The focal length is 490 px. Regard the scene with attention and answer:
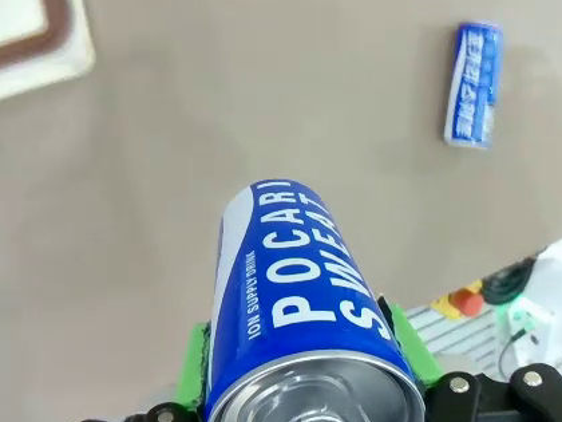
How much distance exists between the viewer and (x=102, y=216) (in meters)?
0.425

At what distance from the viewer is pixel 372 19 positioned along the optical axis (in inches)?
18.31

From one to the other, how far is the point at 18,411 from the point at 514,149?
25.84 inches

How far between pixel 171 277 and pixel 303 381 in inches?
14.73

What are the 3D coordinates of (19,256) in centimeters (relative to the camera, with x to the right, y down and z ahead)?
(-24.3, 4.3, 40.6)

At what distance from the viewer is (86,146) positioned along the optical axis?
0.407m

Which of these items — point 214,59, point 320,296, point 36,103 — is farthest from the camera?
point 214,59

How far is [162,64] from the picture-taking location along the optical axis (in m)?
0.412

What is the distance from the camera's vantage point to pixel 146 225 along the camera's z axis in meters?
0.440

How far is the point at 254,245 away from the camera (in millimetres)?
149

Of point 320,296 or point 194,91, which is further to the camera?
point 194,91

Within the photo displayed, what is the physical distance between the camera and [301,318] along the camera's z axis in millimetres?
109

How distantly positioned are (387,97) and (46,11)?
1.202ft

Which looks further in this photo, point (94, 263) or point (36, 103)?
point (94, 263)

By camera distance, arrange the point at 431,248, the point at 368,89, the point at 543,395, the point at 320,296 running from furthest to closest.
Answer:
the point at 431,248 → the point at 368,89 → the point at 320,296 → the point at 543,395

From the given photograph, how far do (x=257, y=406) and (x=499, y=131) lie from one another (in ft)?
1.780

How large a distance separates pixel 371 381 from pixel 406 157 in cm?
43.5

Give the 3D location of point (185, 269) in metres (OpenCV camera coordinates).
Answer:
(-0.092, 0.057, 0.461)

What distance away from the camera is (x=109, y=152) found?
415 millimetres

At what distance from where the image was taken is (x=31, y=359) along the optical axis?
429mm

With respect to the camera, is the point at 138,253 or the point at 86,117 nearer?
the point at 86,117

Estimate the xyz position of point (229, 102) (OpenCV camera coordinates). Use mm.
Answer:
(-48, -100, 440)

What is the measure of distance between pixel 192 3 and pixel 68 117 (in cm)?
15.0
